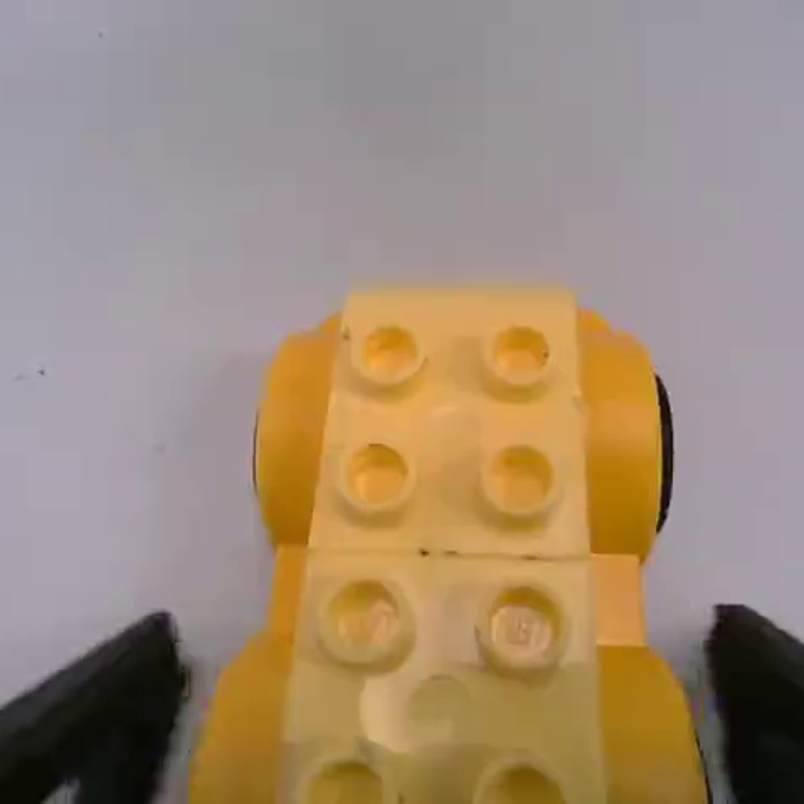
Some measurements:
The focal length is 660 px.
The gripper is lined up with the car at (x=448, y=503) once it moves 0.000 m to the left and 0.031 m up.
Seen from the camera, the car at (x=448, y=503) lies at a depth of 0.073 m.
